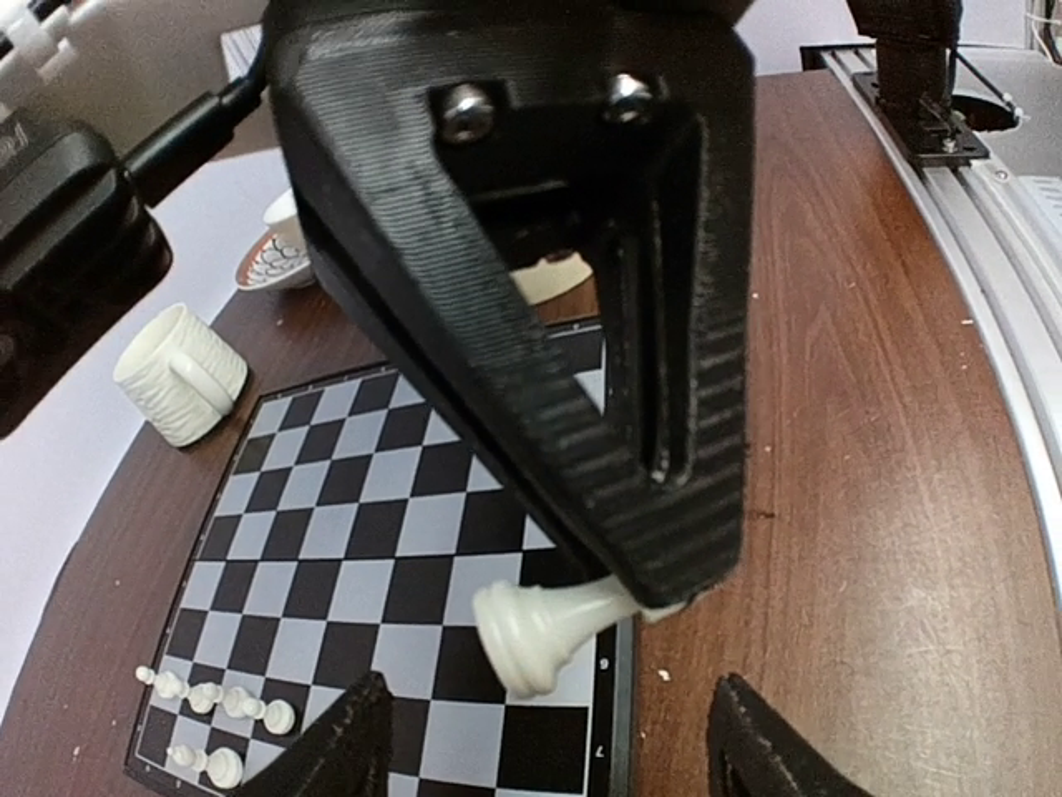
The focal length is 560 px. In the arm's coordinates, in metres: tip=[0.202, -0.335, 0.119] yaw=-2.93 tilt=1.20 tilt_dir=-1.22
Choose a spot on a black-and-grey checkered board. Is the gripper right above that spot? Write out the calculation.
Black-and-grey checkered board: pixel (355, 530)
Where the gripper would land: (552, 703)
Error right in the picture ~ -0.136 m
Error up in the picture ~ 0.112 m
Picture right, in the arm's axes = (cos(yaw), sin(yaw)) = (cos(-2.93), sin(-2.93)) = (-0.978, -0.210)
Picture up, in the arm's axes = (-sin(yaw), cos(yaw)) = (0.210, -0.978)
Move = error right * picture right + error up * picture up = -0.136 * (-0.978, -0.210) + 0.112 * (0.210, -0.978) = (0.157, -0.081) m
Goal = tip + move = (0.202, -0.335) + (0.157, -0.081) = (0.359, -0.416) m
Distance to move = sqrt(0.157**2 + (-0.081)**2) = 0.177 m
Lined up (within 0.02 m)? 0.177 >= 0.02, so no
